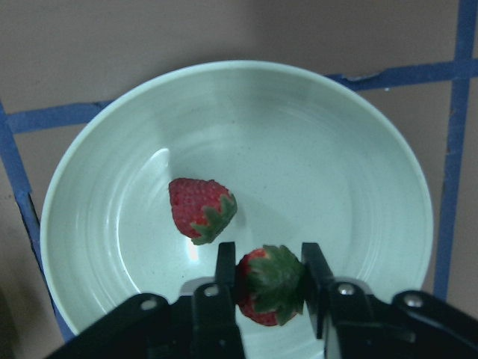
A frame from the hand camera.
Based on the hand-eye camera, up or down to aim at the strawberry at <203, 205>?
up
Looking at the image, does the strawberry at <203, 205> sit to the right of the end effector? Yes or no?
no
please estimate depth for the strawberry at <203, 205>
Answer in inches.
approx. 6.2 inches
